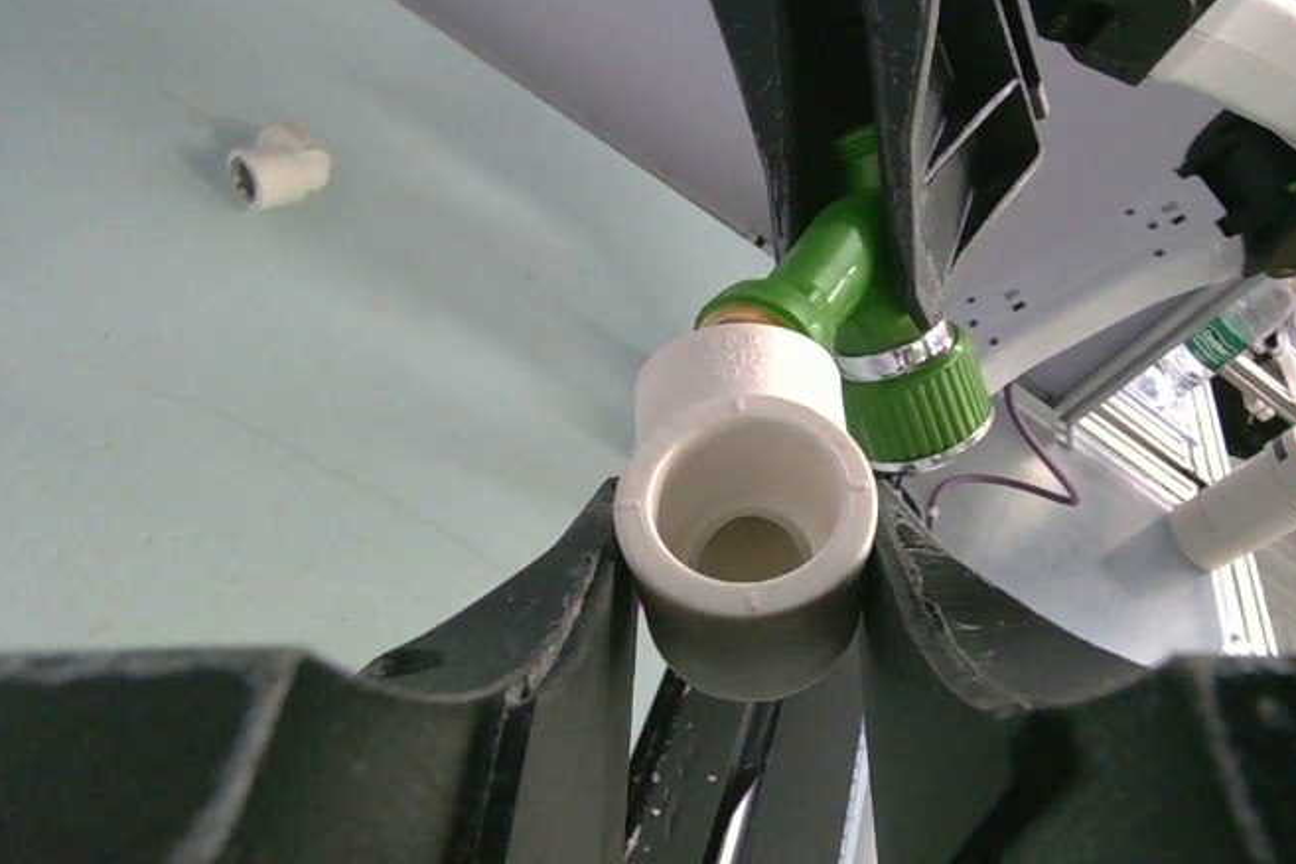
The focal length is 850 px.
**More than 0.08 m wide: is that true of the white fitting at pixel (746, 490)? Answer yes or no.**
No.

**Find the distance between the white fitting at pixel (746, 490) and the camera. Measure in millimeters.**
Approx. 126 mm.

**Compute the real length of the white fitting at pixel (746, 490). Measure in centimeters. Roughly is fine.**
Approx. 6 cm.

